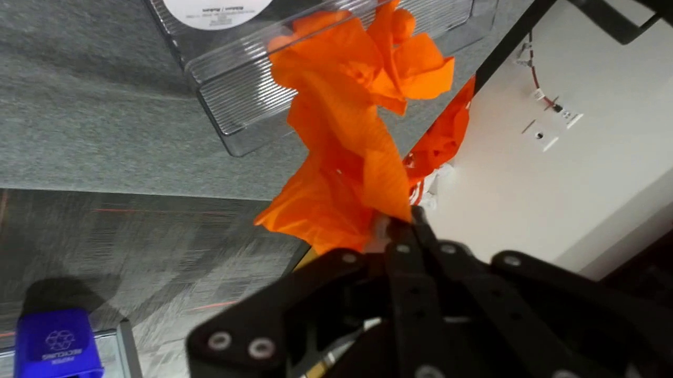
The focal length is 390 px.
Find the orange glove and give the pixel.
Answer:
[342,158]

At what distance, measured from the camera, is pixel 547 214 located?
1354 millimetres

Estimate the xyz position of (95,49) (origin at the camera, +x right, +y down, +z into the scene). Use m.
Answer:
(-0.180, -0.106, 0.290)

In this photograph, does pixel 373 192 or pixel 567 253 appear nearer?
pixel 373 192

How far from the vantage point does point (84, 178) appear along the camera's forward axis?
0.36m

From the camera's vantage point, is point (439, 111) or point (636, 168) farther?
point (636, 168)

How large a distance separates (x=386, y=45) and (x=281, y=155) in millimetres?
222

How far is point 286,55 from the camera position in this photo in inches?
10.54

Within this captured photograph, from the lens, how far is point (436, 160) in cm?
143.3

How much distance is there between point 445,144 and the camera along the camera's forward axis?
1456 millimetres

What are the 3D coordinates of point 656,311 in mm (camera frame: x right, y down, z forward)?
(81, 30, 97)

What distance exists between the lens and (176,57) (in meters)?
0.26

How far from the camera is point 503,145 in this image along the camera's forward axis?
1.46 meters

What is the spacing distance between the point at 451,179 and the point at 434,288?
1590mm

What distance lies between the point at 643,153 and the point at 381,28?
123.0cm

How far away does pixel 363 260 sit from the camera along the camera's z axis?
4.74 inches

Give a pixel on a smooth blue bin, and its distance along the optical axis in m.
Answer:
(55, 341), 1.476 m

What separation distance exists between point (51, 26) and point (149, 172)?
0.16 meters

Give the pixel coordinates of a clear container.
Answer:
(238, 105)

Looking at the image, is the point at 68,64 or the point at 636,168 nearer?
the point at 68,64
